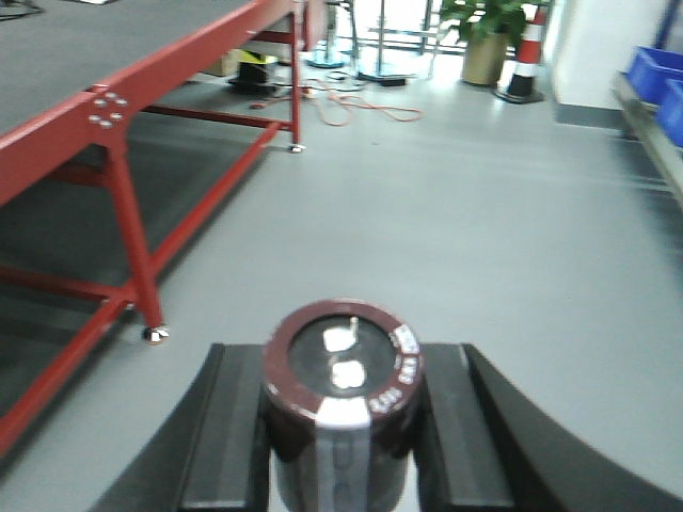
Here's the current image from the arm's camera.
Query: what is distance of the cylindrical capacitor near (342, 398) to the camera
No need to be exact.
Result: That's 10 centimetres.
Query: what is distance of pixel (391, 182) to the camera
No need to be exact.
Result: That's 238 centimetres.
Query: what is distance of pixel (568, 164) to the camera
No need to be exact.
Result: That's 257 centimetres.
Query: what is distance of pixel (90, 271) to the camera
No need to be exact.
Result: That's 183 centimetres.
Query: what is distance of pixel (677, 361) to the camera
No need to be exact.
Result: That's 158 centimetres.
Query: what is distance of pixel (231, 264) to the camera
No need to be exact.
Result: That's 188 centimetres.
